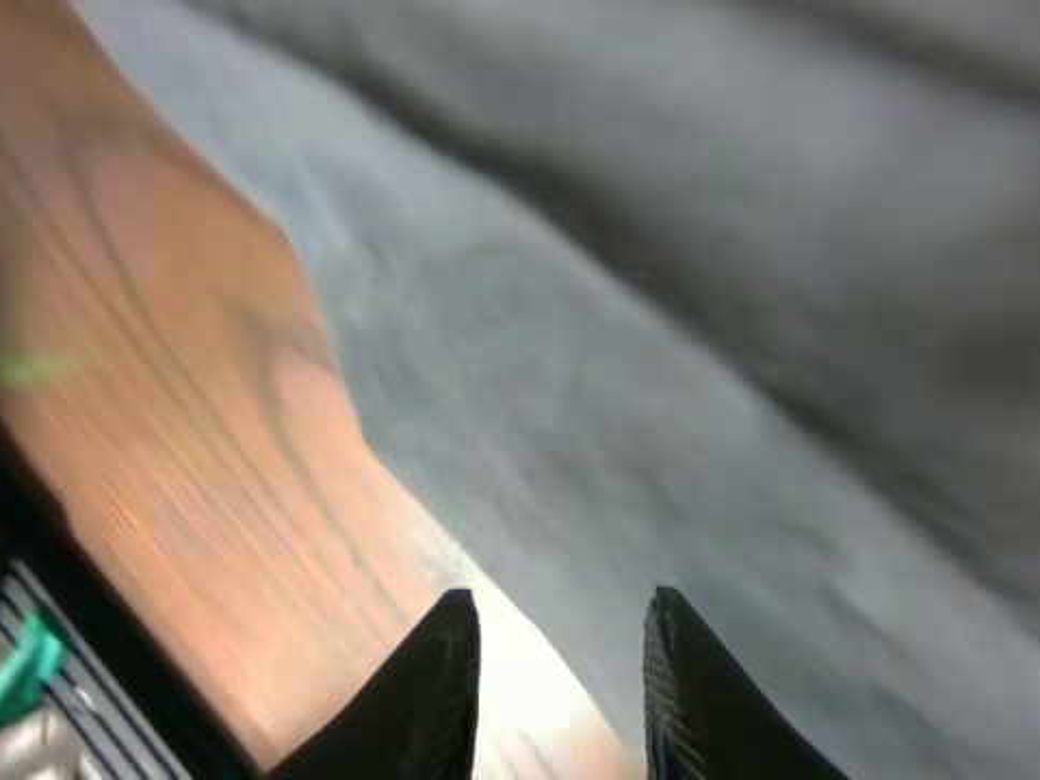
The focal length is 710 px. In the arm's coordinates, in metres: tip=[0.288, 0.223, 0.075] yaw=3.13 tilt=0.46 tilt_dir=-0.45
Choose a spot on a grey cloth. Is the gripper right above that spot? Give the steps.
Grey cloth: at (852, 326)
Going straight down, the gripper lands at: (713, 447)
Gap right in the picture ≈ 0.029 m
Gap up in the picture ≈ 0.033 m
Picture right, in the arm's axes = (cos(yaw), sin(yaw)) = (cos(3.13), sin(3.13)) = (-1.000, 0.012)
Picture up, in the arm's axes = (-sin(yaw), cos(yaw)) = (-0.012, -1.000)
Move = gap right × picture right + gap up × picture up = 0.029 × (-1.000, 0.012) + 0.033 × (-0.012, -1.000) = (-0.029, -0.033) m
New position = tip + move = (0.288, 0.223) + (-0.029, -0.033) = (0.259, 0.190) m
Length of the move = √((-0.029)² + (-0.033)²) = 0.044 m
Lined up (within 0.02 m)? 0.044 ≥ 0.02, so no
